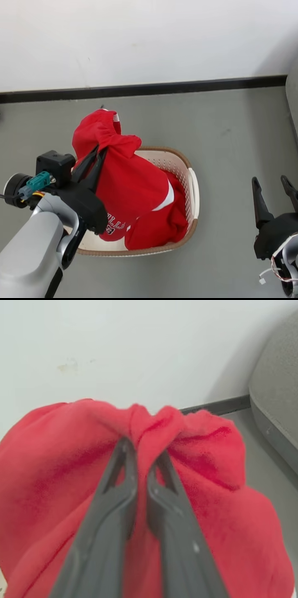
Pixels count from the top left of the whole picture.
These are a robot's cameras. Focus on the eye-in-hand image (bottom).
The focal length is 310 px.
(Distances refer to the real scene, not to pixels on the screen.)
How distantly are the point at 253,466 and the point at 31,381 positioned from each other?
18.71 inches

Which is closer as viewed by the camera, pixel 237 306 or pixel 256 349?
pixel 237 306

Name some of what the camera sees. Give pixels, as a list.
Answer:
- gathered cloth (47, 473)

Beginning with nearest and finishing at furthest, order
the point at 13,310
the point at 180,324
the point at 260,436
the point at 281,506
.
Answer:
the point at 13,310
the point at 180,324
the point at 281,506
the point at 260,436

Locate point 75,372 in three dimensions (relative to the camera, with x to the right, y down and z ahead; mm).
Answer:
(-123, -127, 509)

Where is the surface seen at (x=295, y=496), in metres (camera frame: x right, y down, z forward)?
(0.298, 0.098, 0.641)

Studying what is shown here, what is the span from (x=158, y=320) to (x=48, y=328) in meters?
0.179

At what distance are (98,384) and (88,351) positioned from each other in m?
0.071

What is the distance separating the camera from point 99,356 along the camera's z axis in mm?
507

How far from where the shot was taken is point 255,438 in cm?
72.7

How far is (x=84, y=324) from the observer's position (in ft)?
1.487

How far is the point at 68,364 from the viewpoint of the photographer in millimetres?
493

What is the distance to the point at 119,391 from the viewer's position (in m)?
0.581

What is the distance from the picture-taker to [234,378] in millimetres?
694

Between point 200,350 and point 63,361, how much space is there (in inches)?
10.28

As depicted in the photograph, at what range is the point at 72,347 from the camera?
1.556 ft

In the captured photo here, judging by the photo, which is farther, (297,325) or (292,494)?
(292,494)

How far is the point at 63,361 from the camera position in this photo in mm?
486
